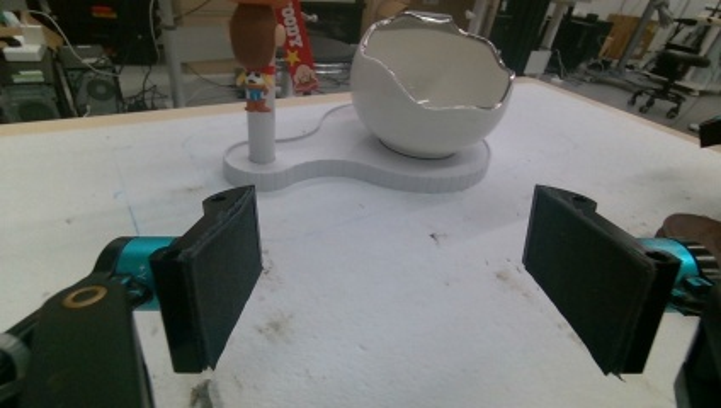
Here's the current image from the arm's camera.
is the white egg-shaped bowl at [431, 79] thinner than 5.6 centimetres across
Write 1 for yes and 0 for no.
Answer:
0
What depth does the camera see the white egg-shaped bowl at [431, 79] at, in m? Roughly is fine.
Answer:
0.36 metres.
